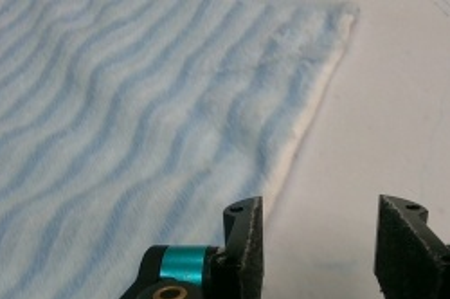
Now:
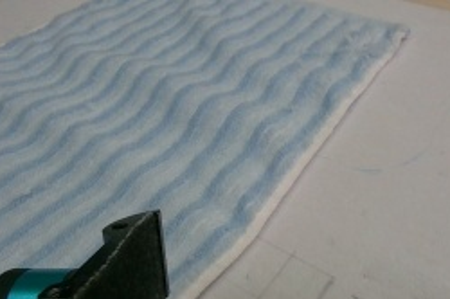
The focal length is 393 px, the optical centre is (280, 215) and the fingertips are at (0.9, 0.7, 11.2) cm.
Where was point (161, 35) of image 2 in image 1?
[13, 74]
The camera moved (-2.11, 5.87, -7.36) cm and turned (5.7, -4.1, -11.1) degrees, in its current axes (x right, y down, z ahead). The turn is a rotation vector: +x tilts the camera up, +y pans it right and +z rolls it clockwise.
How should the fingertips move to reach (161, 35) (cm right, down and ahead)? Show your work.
Match in image 1: (13, 74)
Lens distortion: small
With the camera's turn undone = (13, 74) rotated by (-5.7, 4.1, 11.1) degrees = (86, 79)
Shift in x = 86 - 161 = -75 px
Pixels from centre = 86 - 280 = -194 px
Depth = (focal length * move right - pixels from centre * move ahead) / shift = (393 * (-2.11) - (-194) * (-7.36)) / (-75) = (-829.23 - 1427.84) / (-75) = -2257.07 / (-75) = 30.1 cm
Right of the camera = (x - centre x) * depth / focal length = (161 - 280) * 30.1 / 393 = -9.1 cm
Down from the camera = (y - centre y) * depth / focal length = (35 - 215) * 30.1 / 393 = -13.8 cm
Offset = (right, down, depth) - fingertips = (-9.1, -13.8, 30.1) - (0.9, 0.7, 11.2) = (-10.0, -14.5, 18.9) cm
Between the fingers? no
